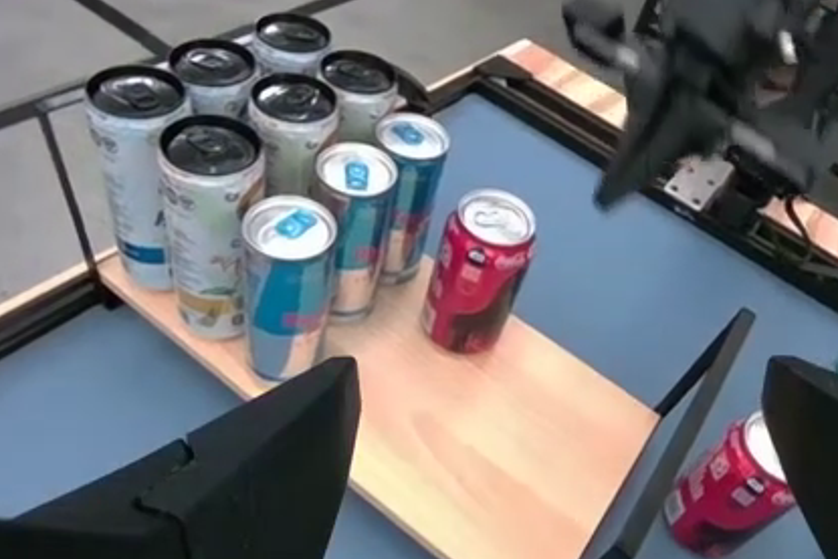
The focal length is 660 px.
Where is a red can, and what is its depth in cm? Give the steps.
Position in the image: (481, 271)
Opposite edges: (436, 259), (520, 283)
Span in pixels = √((520 − 436)² + (283 − 259)²) = 87 px
Actual span ≈ 6.2 cm
Distance = focal length × actual span / span in pixels = 660 × 6.2 / 87 = 47.0 cm
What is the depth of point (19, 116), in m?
1.715
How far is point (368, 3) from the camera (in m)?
2.775
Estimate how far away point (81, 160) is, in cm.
164.8
